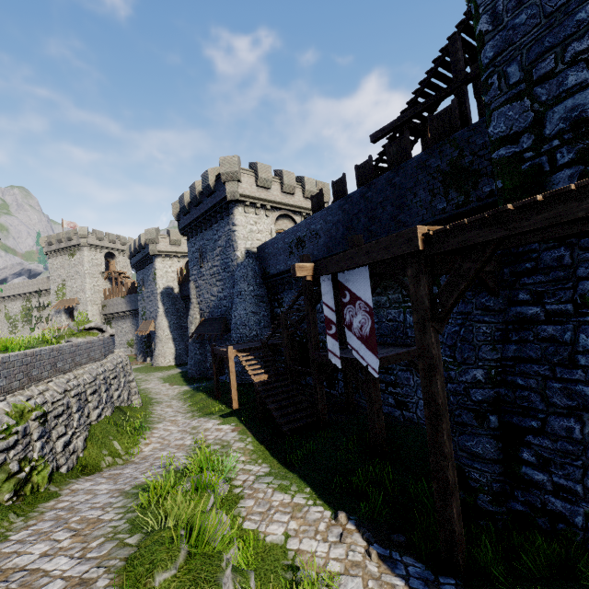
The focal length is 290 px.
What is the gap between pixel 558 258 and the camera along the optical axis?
5.56 metres

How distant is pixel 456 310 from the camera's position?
277 inches

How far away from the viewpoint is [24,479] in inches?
270

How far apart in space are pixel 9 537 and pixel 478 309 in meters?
10.1

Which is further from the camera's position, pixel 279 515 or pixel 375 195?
pixel 375 195

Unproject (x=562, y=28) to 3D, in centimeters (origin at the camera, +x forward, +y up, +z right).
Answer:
(559, 505, 509)

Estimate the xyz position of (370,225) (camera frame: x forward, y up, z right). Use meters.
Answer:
(12.97, 3.06, 3.34)

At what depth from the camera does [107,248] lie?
5675 cm

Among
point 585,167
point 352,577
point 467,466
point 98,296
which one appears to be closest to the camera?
point 352,577

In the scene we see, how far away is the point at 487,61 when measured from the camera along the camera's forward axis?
6.82 metres

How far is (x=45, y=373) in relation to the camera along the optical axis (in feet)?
30.6

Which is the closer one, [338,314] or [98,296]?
[338,314]

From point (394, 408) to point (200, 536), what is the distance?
35.8ft

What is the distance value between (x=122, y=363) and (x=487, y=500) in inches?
660

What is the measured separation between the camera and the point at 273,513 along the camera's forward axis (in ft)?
22.3

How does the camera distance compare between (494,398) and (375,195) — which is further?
(375,195)

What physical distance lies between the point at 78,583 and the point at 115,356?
14.3 meters

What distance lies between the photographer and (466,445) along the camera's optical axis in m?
6.30

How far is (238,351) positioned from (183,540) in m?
11.7

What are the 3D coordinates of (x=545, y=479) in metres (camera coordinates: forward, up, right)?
(5.32, -3.35, 4.53)

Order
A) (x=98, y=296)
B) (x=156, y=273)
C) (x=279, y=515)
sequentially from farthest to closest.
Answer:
(x=98, y=296)
(x=156, y=273)
(x=279, y=515)

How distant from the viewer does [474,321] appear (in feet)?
21.4

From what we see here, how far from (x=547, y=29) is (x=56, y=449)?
15.4 meters
